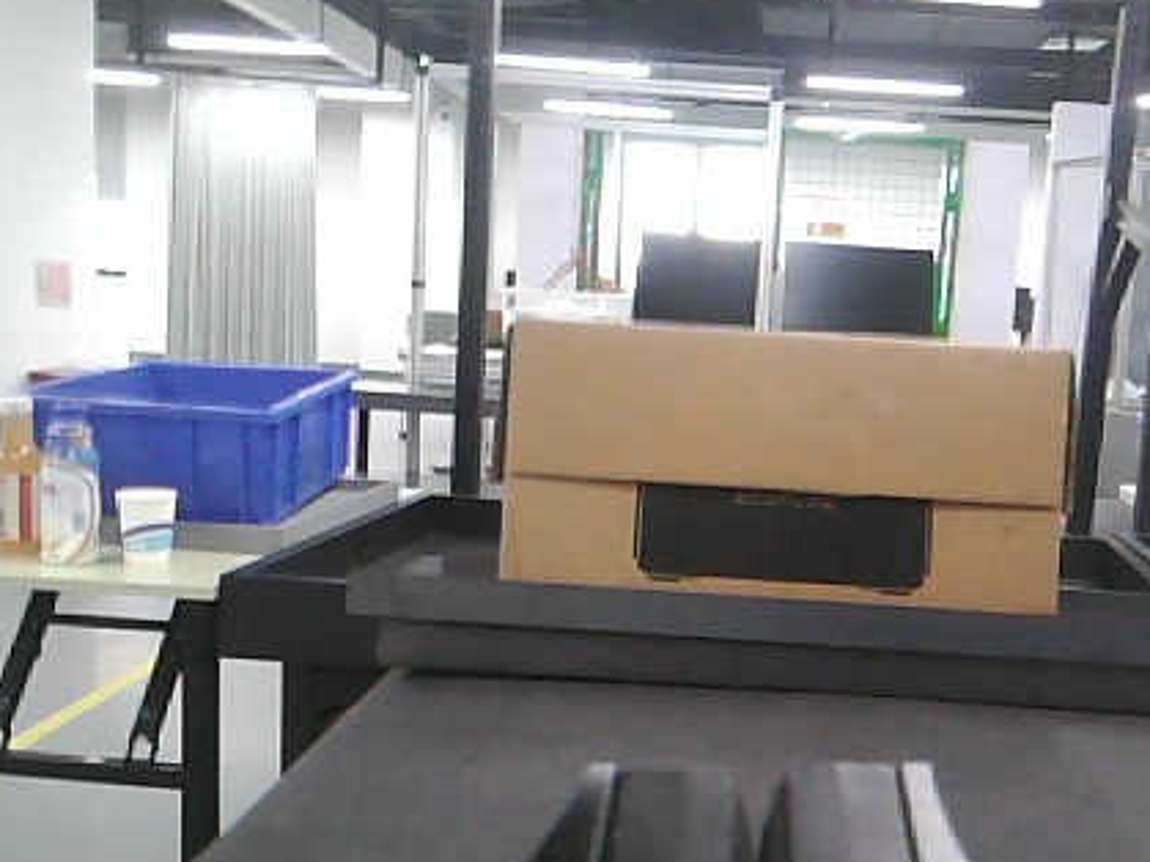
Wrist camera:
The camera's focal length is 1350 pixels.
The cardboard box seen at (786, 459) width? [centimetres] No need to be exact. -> Around 23cm across.
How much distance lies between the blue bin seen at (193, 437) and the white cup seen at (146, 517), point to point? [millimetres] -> The distance is about 128mm.
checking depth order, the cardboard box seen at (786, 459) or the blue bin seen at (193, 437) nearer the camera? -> The cardboard box, I think.
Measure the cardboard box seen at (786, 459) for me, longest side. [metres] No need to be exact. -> It's 0.45m long.
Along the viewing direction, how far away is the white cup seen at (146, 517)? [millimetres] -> Estimated at 1645mm.
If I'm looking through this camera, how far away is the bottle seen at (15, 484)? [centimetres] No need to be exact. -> About 165cm from the camera.
